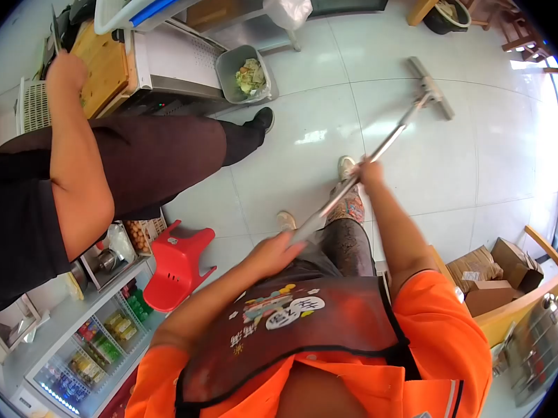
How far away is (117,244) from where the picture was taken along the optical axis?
1.17 m

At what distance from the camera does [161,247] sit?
1232mm

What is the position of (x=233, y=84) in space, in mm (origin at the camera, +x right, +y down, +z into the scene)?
(-208, -593, 875)

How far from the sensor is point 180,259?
4.053 feet

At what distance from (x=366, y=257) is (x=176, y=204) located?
4.365 ft

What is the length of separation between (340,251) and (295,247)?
0.646 ft

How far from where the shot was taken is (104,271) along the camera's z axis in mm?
1102

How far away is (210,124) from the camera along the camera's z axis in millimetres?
609

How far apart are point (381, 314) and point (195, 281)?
52.27 inches

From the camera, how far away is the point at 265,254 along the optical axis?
421mm

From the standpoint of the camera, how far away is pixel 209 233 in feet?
4.36

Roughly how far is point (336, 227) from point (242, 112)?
857 mm

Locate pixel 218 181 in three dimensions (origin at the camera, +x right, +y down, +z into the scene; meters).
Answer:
(-0.383, -0.179, 1.331)

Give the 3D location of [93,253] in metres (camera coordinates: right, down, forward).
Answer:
(-1.271, 0.292, 1.032)

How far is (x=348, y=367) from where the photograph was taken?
5.49 inches

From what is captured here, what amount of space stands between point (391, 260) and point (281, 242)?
0.23m

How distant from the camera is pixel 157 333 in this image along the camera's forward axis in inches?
11.38
